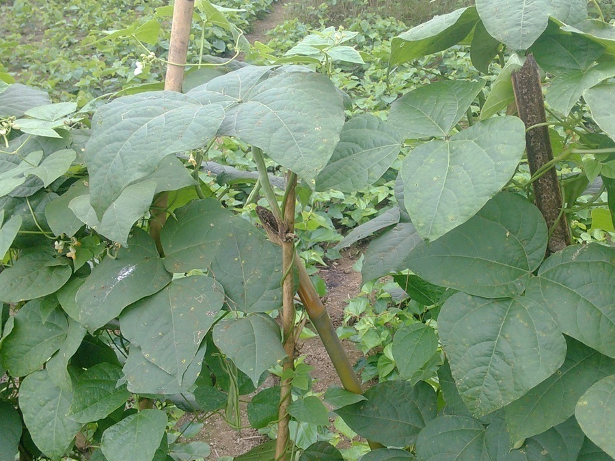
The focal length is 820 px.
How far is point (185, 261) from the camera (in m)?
0.809
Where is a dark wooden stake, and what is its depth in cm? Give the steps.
Location: (540, 152)
Opposite edges: (527, 55), (559, 248)
Size in the image = sqrt((559 - 527)**2 + (248 - 55)**2) = 196 px
True size ~ 19.0 cm
Depth = focal length * true size / size in the image = 820 * 19.0 / 196 = 79.5 cm
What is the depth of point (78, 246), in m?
0.845
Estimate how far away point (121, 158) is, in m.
0.668
